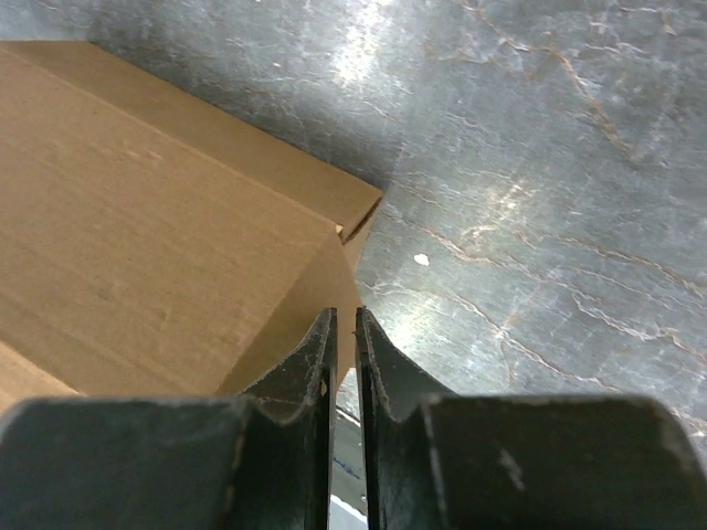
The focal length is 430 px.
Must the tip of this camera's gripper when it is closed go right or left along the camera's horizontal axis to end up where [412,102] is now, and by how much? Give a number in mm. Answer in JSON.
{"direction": "right", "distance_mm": 27}

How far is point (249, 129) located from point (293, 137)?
0.021 meters

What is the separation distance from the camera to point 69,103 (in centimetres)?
17.3

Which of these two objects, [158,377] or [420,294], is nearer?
[158,377]

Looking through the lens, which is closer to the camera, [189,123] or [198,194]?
[198,194]

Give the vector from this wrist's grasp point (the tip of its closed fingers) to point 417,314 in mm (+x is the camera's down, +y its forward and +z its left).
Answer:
(8, 87, -38)

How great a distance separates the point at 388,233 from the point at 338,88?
7.1cm

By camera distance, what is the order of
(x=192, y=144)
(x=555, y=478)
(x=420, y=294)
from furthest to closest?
(x=420, y=294) → (x=192, y=144) → (x=555, y=478)

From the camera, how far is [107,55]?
0.713 feet

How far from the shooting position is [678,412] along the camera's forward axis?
20.4 cm

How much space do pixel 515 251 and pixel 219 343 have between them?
13.3 centimetres

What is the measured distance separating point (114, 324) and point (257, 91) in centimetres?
12.6

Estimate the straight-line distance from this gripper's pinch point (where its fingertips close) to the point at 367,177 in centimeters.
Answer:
8.1

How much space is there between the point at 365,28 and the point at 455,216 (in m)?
0.087

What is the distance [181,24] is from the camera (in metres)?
0.198

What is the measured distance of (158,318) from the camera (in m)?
0.132

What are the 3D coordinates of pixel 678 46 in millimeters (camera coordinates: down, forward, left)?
(-69, 134, -103)

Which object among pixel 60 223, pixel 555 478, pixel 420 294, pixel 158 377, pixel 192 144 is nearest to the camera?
pixel 555 478

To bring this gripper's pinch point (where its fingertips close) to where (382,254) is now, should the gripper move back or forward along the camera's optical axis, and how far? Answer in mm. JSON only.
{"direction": "forward", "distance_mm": 74}

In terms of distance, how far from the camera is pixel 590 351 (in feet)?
0.675

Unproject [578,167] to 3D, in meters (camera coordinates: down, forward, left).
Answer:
(-0.038, 0.164, -0.087)

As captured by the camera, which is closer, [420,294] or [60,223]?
[60,223]

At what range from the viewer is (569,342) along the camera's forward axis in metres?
0.208

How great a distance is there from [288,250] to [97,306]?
6.2cm

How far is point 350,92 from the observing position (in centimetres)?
18.4

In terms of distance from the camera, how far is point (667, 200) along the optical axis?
158 millimetres

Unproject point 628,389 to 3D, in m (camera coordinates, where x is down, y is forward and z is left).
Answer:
(0.060, 0.209, -0.135)
